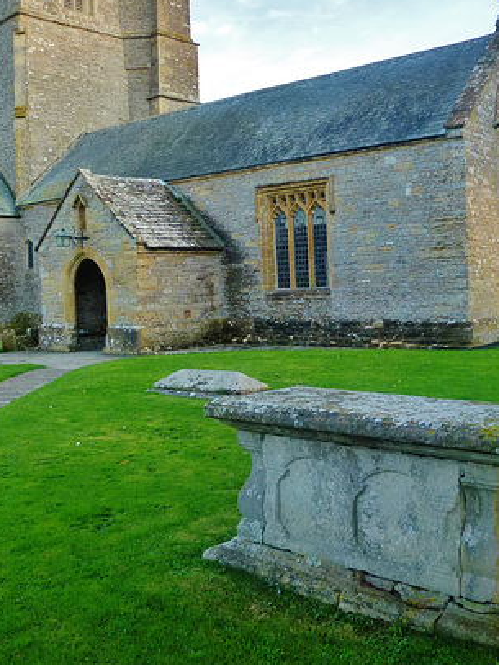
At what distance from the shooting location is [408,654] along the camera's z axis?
382cm

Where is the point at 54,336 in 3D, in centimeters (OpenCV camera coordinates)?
(-644, 12, 2292)

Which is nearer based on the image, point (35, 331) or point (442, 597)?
point (442, 597)

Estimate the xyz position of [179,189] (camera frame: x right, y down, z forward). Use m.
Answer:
(-2.48, -5.04, 24.21)

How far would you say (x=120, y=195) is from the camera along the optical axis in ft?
71.6

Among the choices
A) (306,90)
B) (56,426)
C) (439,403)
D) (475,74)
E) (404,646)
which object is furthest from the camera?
(306,90)

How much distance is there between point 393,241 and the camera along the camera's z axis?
19.2 meters

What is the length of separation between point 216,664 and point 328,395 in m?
2.05

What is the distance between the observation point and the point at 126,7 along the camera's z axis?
34.3m

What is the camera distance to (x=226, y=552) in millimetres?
5044

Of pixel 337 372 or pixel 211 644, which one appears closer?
pixel 211 644

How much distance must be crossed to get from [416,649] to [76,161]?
2922 cm

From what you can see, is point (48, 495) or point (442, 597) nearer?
point (442, 597)

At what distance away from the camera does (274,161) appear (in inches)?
847

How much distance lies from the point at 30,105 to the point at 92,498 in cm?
2780

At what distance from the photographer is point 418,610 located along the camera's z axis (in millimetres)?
4161

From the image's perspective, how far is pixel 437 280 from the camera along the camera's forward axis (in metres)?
18.6

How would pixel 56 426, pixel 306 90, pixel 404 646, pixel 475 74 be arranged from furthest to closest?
pixel 306 90 → pixel 475 74 → pixel 56 426 → pixel 404 646

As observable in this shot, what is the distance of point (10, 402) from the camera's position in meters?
12.6

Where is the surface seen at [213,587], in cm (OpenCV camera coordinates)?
(-24, 165, 466)

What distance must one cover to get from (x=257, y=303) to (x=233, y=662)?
1885 cm

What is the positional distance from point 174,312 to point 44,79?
53.0 ft

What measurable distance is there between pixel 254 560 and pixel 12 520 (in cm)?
242
